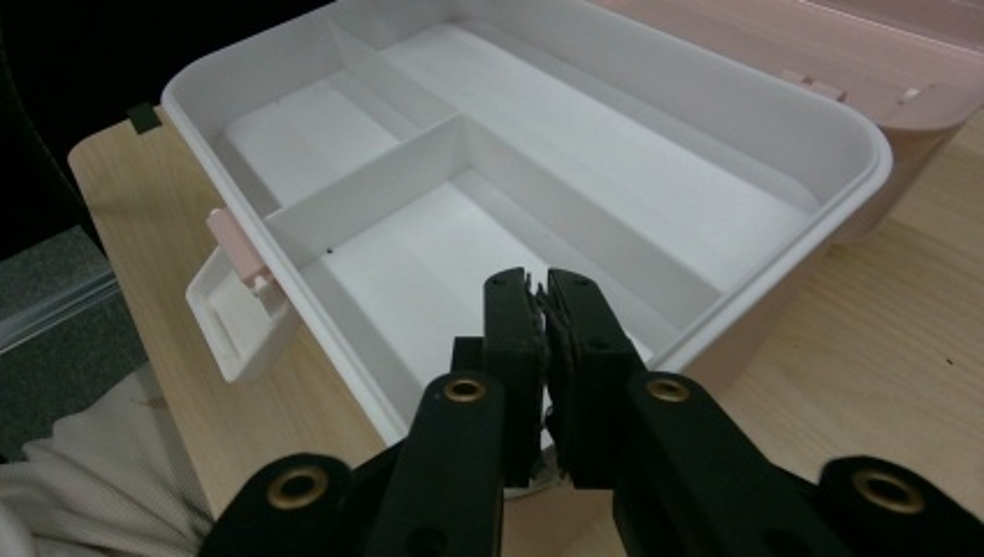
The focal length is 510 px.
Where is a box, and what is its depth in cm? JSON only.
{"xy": [439, 142], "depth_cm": 16.9}
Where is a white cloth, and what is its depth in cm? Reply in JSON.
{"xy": [100, 497], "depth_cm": 29.1}
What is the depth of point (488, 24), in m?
0.25
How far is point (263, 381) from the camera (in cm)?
26.5
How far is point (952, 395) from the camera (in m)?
0.22
